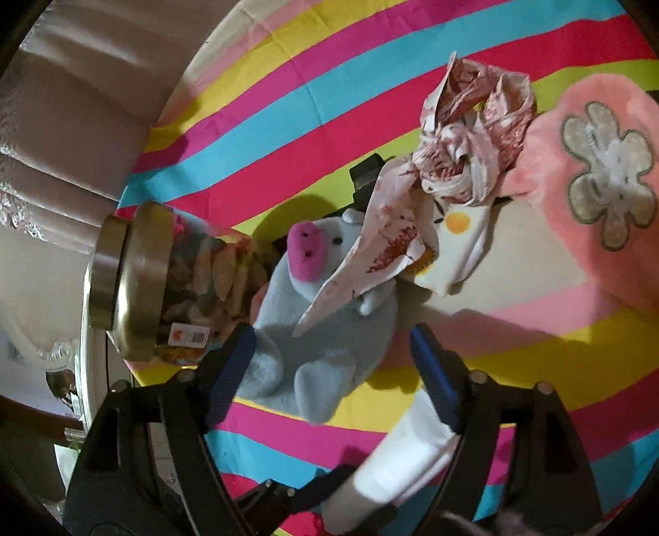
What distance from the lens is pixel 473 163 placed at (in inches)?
3.82

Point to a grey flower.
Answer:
(610,177)

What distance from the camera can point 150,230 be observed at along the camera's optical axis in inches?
5.36

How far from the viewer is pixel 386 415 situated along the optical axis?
0.14 m

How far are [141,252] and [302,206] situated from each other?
0.15 meters

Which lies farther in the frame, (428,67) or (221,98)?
(221,98)

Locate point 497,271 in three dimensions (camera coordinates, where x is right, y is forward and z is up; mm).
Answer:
(90, 117, -6)

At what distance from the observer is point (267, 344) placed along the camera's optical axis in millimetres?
117

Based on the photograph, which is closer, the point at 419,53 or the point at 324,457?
the point at 324,457

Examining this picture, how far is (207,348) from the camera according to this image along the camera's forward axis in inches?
6.46

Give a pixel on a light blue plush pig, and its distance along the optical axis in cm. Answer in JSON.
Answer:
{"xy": [325, 330], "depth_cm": 12.3}

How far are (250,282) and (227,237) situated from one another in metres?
0.04

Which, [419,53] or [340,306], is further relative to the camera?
[419,53]

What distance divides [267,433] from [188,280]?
0.556 feet

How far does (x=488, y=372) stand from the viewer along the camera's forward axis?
0.11 meters

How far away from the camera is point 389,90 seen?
0.20 m

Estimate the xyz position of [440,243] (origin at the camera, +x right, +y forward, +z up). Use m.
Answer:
(0.058, 0.126, 0.009)

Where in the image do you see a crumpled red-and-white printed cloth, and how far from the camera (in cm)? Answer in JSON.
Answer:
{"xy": [461, 140], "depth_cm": 9.5}

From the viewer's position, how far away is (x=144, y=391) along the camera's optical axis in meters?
0.06

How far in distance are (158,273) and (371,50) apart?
28.6cm
